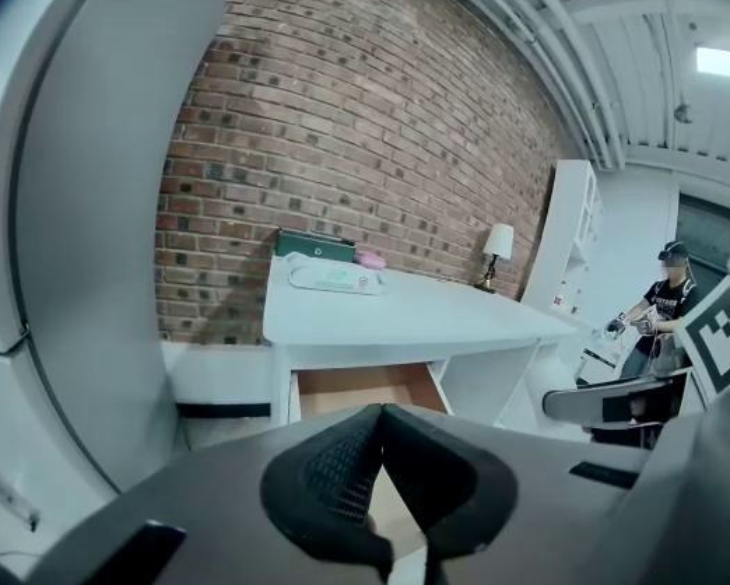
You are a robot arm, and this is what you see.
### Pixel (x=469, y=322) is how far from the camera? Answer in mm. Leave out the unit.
401

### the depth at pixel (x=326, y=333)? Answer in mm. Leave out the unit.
227

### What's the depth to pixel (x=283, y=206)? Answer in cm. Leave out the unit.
71

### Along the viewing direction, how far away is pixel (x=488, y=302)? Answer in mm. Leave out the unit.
750

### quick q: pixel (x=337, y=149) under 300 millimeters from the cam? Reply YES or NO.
NO

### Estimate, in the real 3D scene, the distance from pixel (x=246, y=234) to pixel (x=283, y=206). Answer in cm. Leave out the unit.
16

